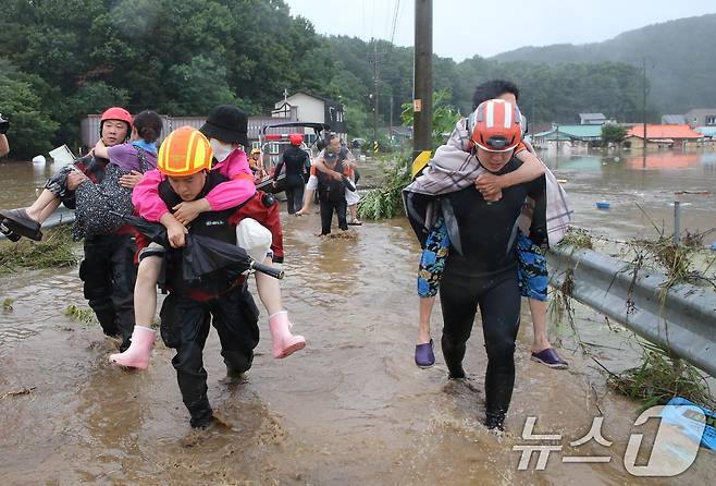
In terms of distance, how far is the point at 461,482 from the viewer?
3.20 m

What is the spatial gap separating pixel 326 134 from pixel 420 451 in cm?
1034

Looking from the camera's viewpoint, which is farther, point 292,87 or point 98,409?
point 292,87

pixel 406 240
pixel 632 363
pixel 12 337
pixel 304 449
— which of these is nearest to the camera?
pixel 304 449

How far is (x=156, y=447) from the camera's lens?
3.65 m

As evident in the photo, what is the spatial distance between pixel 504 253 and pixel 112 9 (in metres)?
60.9

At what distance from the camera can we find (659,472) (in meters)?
3.20

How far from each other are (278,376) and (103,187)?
6.34ft

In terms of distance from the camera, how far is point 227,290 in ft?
13.0

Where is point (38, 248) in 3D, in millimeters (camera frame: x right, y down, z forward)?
(-4262, 80, 8781)

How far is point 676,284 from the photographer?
390 centimetres

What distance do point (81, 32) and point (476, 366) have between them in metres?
59.7

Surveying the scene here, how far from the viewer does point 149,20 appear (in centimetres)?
5747

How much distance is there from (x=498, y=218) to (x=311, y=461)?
1.68m

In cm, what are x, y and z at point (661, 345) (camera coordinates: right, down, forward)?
(178, 60, 387)

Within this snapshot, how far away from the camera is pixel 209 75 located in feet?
195

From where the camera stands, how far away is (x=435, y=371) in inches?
185

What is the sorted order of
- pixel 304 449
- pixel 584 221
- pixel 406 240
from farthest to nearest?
pixel 584 221 → pixel 406 240 → pixel 304 449

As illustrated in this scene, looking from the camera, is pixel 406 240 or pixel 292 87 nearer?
pixel 406 240

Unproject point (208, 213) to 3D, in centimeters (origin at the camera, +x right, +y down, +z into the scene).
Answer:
(-86, -17, 378)

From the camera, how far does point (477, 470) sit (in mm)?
3316

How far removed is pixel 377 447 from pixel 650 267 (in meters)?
2.16

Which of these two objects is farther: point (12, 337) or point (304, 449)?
point (12, 337)
